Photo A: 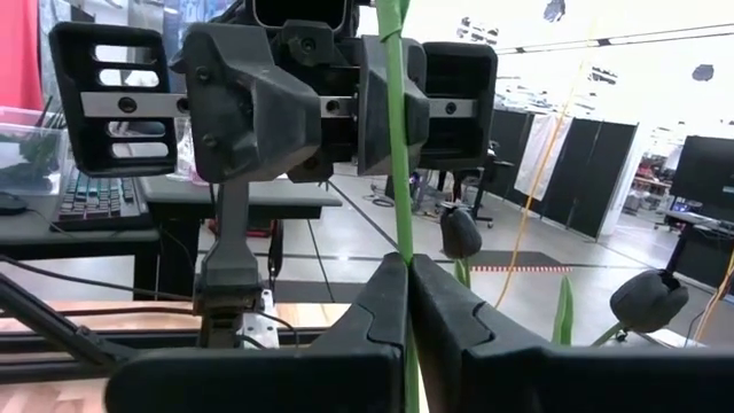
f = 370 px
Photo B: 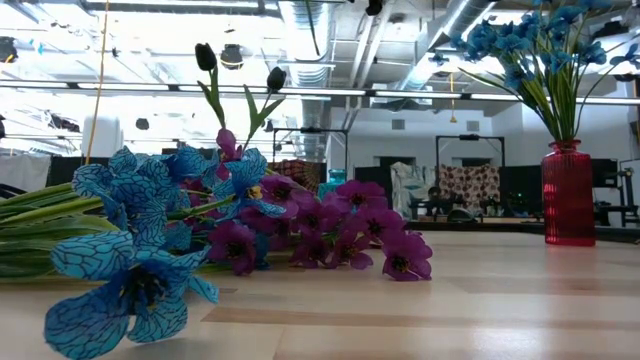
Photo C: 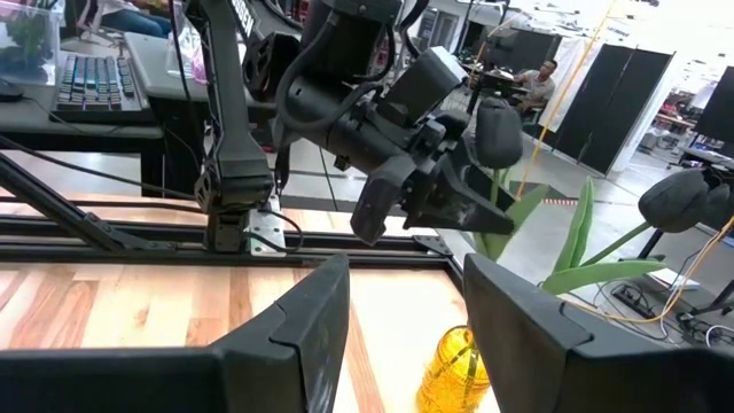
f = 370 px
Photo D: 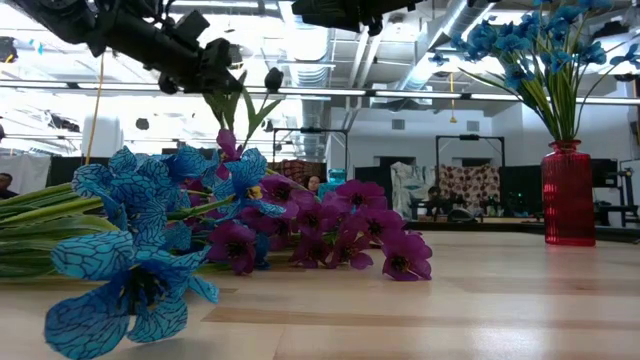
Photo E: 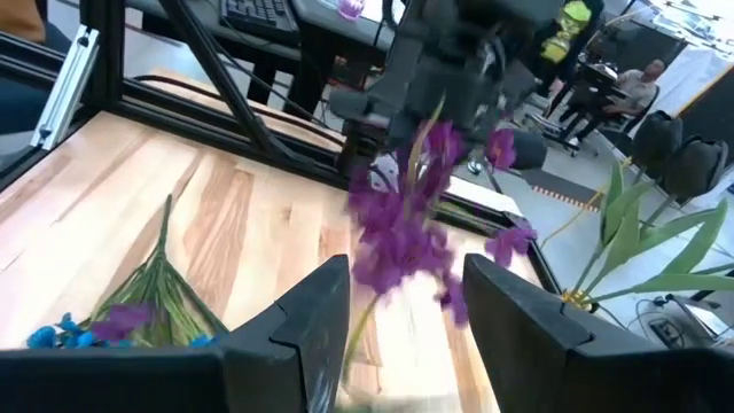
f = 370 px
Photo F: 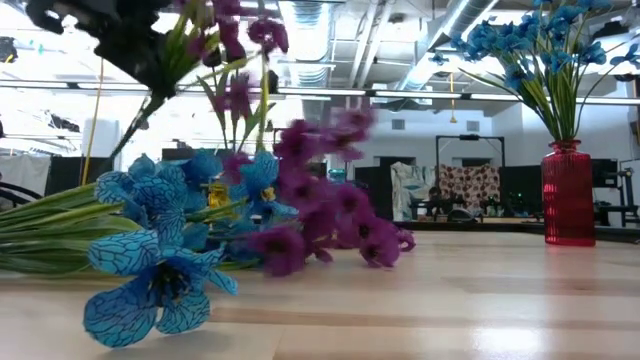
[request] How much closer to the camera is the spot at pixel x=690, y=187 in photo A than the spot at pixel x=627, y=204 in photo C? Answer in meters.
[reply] 1.63 meters
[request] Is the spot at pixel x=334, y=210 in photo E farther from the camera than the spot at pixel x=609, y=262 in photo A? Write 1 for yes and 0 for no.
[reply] 0
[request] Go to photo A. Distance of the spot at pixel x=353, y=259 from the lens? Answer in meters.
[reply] 3.10 meters
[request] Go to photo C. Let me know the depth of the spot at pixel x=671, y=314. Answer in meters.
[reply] 2.33 meters
